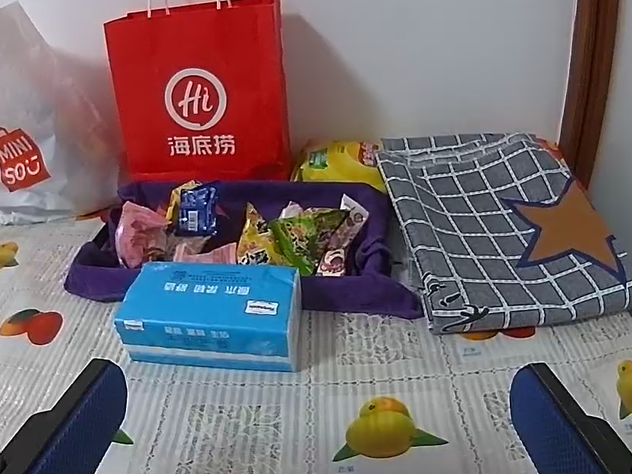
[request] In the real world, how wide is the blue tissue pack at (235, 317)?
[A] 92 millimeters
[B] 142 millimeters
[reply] [A]
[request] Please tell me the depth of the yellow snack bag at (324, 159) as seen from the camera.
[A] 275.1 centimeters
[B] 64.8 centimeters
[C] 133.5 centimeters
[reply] [B]
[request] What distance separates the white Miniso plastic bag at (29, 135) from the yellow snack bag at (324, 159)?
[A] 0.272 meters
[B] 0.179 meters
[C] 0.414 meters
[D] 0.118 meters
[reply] [C]
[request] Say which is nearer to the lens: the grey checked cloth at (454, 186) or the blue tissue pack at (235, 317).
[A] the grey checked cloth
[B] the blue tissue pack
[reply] [B]
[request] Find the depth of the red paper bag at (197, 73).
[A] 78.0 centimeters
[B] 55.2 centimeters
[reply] [B]
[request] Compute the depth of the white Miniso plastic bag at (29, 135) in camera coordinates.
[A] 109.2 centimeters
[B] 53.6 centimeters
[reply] [B]
